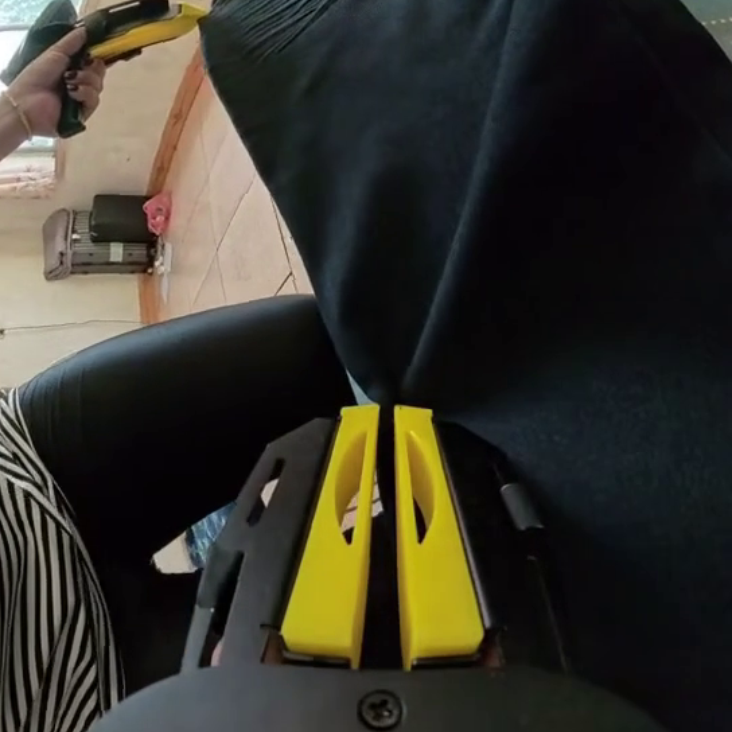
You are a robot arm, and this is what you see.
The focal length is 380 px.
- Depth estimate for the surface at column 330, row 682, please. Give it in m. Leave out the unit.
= 0.042
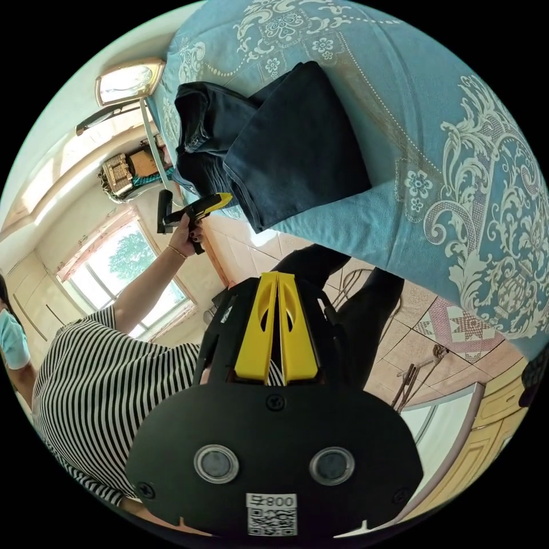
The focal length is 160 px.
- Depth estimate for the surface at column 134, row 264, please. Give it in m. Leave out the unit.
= 3.152
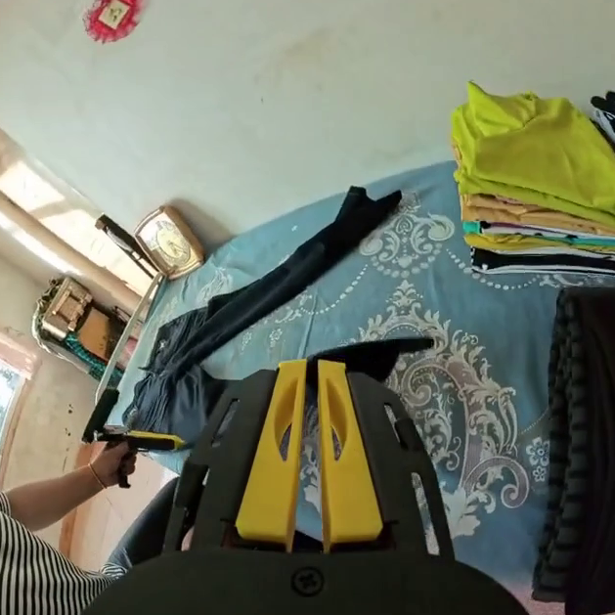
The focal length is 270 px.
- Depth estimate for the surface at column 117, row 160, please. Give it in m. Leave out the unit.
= 1.282
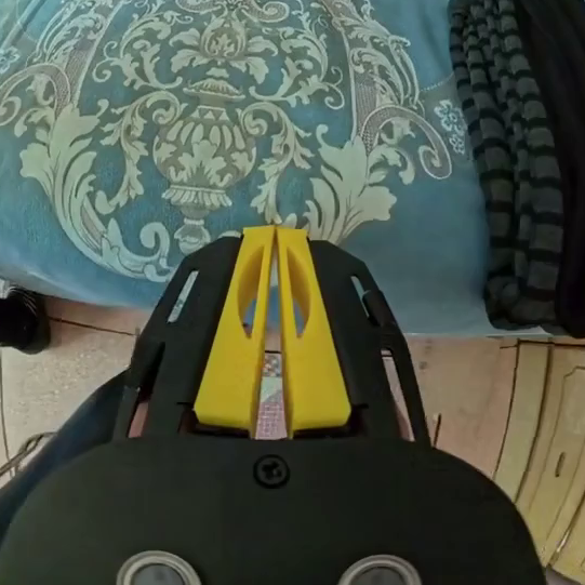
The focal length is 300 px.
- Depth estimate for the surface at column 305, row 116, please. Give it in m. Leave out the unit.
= 0.250
